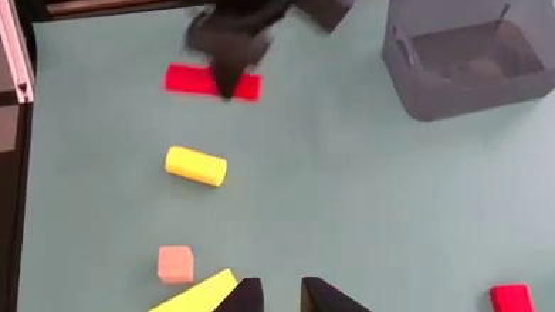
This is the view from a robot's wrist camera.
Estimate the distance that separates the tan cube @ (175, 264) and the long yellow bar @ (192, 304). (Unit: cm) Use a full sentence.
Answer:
The straight-line distance between the tan cube @ (175, 264) and the long yellow bar @ (192, 304) is 4.2 centimeters.
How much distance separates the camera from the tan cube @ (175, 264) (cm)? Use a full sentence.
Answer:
In this image, the depth of the tan cube @ (175, 264) is roughly 44.6 centimeters.
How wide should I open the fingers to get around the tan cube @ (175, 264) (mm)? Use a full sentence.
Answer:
In reality, the tan cube @ (175, 264) is 35 millimeters wide.
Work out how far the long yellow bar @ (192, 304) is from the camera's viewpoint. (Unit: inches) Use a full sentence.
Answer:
The distance between the lens and the long yellow bar @ (192, 304) is 17.3 inches.
